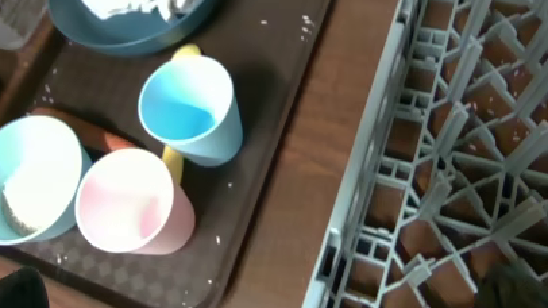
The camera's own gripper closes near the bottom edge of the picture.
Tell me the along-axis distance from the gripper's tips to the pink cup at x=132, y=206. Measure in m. It's 0.249m.
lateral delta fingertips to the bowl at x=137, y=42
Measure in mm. From here, 117mm to the left.
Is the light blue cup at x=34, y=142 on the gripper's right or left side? It's left for the light blue cup at x=34, y=142.
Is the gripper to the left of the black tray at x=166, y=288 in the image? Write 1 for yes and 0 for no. 0
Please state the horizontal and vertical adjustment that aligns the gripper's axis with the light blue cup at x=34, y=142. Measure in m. Go 0.215m to the left and 0.105m down.
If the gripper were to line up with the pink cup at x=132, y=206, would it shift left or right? Left for the pink cup at x=132, y=206.
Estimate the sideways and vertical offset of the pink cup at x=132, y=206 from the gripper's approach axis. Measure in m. It's 0.106m to the left and 0.136m down.
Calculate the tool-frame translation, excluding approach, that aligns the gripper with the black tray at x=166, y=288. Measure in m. You'd move 0.075m to the left and 0.194m down.
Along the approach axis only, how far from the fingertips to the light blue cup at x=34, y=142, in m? 0.311m more.
